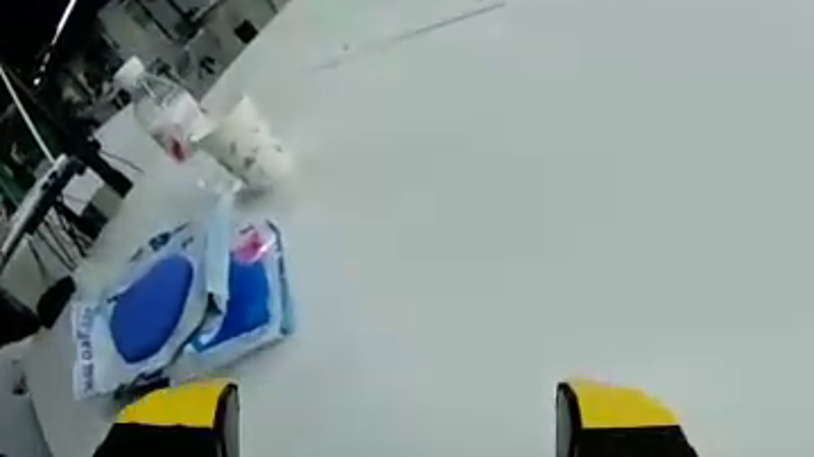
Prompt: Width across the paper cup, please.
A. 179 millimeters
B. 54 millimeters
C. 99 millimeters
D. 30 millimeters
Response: B

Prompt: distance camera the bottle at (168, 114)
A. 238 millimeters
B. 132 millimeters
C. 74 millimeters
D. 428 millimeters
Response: D

